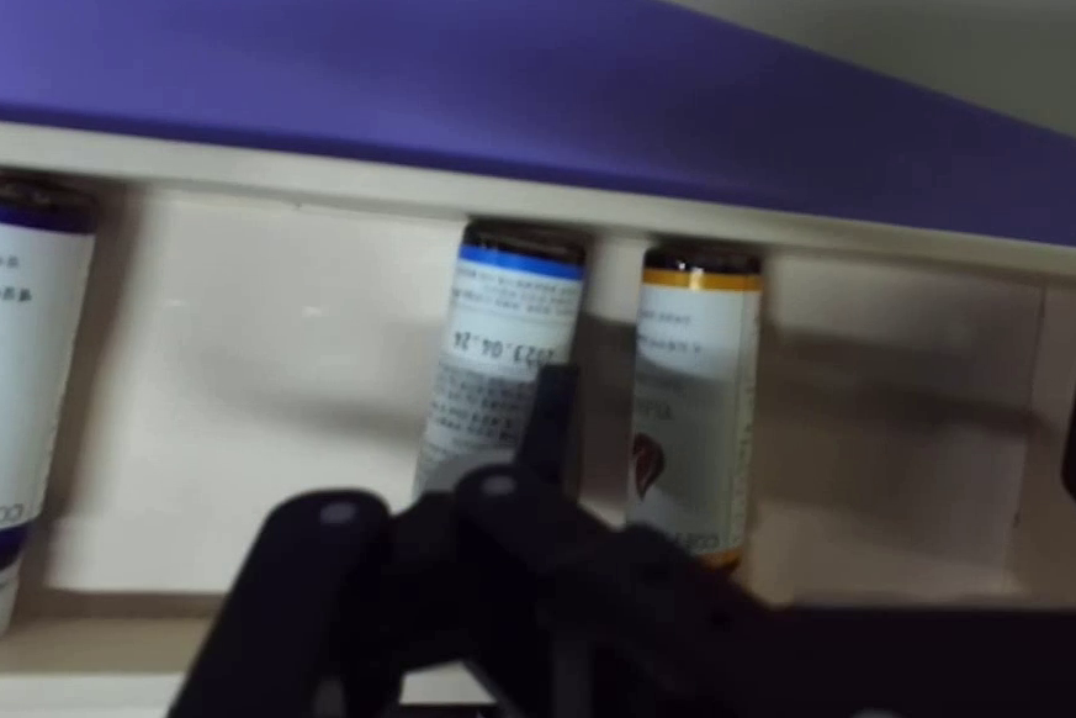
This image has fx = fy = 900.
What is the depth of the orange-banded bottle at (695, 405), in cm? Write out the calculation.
Real span ≈ 2.3 cm
Endpoints: (633, 401), (753, 409)
Span in pixels = √((753 − 633)² + (409 − 401)²) = 120 px
Distance = focal length × real span / span in pixels = 900 × 2.3 / 120 = 17.2 cm
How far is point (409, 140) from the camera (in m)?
0.178
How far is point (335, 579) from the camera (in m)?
0.096
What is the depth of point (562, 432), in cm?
13.2
